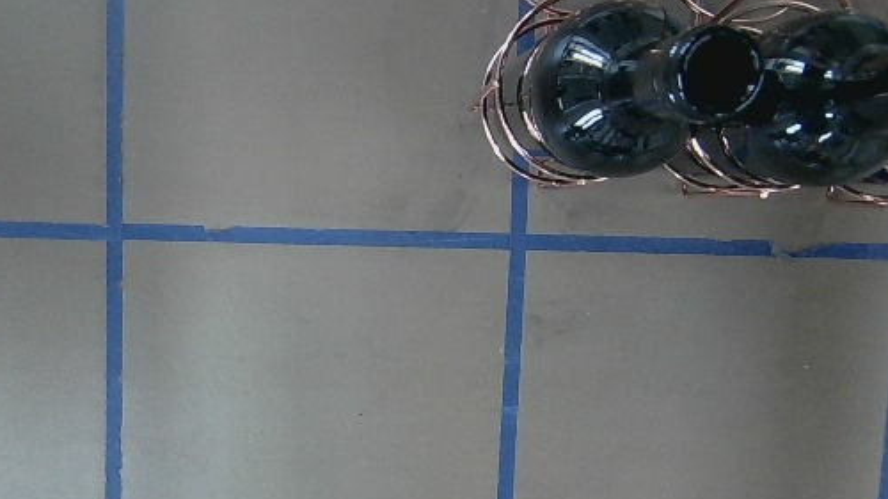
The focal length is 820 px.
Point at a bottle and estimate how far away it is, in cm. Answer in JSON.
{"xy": [618, 86], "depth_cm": 30.2}
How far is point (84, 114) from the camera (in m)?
0.486
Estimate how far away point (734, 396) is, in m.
0.501
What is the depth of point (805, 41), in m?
0.326
